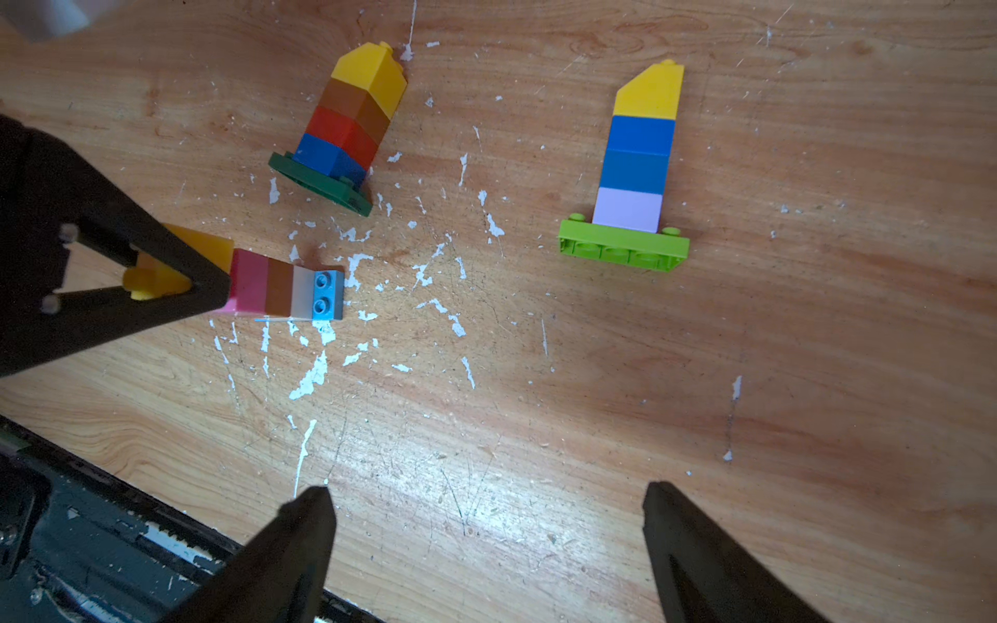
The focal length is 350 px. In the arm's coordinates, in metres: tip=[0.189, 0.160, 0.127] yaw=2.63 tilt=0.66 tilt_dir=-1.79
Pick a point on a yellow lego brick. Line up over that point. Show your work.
Yellow lego brick: pixel (649, 96)
Going straight down, the gripper lands at: (531, 428)
Offset right in the image ≈ 0.067 m
Offset up in the image ≈ 0.168 m
Image right, in the arm's axes = (cos(yaw), sin(yaw)) = (cos(2.63), sin(2.63)) = (-0.872, 0.490)
Image up, in the arm's axes = (-sin(yaw), cos(yaw)) = (-0.490, -0.872)
Move = offset right × image right + offset up × image up = 0.067 × (-0.872, 0.490) + 0.168 × (-0.490, -0.872) = (-0.141, -0.114) m
Goal = tip + move = (0.189, 0.160) + (-0.141, -0.114) = (0.048, 0.046) m
Distance to move = √((-0.141)² + (-0.114)²) = 0.181 m
Already lined up (within 0.02 m)? 0.181 ≥ 0.02, so no
